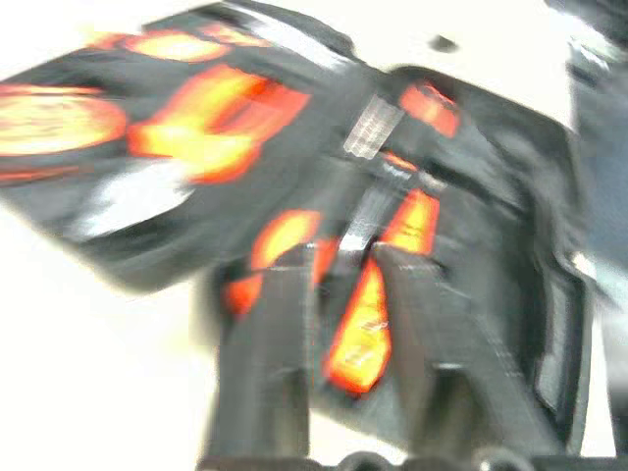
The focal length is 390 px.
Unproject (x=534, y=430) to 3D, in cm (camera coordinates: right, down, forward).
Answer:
(3.5, 3.1, 6.1)

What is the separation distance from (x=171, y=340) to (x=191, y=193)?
6.2 centimetres

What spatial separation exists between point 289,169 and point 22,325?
12.3cm

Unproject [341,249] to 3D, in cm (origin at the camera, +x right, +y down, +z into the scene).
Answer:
(1.2, 0.6, 16.8)

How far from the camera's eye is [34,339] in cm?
13.4

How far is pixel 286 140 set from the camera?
20.0 centimetres

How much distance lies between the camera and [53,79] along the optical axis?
0.196 m

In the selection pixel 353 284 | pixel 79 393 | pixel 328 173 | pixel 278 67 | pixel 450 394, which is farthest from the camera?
pixel 278 67

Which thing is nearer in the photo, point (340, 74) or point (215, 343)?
point (215, 343)

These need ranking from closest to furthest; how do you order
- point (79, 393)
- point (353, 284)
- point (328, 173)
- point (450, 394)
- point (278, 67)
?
point (450, 394), point (79, 393), point (353, 284), point (328, 173), point (278, 67)

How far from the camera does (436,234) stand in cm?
18.3

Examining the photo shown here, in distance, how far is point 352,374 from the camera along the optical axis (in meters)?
0.133

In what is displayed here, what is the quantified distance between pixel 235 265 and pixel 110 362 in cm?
5.5

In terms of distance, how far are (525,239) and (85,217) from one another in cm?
21.0

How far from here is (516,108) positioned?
271mm

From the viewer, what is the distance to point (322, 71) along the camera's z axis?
263 mm

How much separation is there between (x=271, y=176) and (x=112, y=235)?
0.235 ft

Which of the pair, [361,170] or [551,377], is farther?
[361,170]

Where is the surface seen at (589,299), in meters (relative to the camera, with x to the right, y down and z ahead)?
(0.116, 0.027, 0.162)

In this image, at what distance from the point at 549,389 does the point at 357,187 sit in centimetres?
11.6

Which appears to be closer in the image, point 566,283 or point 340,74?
point 566,283

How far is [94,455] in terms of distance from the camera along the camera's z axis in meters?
0.118

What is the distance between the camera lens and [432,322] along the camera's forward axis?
0.229 feet
